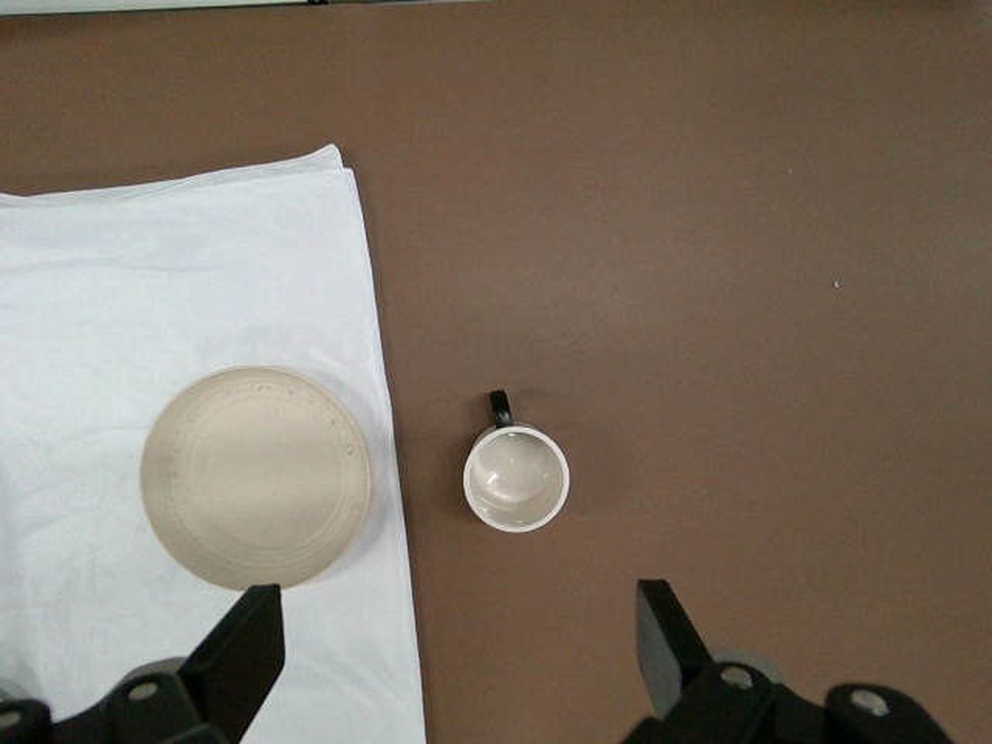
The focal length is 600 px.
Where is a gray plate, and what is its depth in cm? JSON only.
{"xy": [256, 478], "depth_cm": 60.3}
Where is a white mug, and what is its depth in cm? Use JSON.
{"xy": [516, 479], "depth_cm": 61.4}
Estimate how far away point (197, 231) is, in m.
0.602
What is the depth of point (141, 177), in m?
0.602
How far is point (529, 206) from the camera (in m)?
0.613
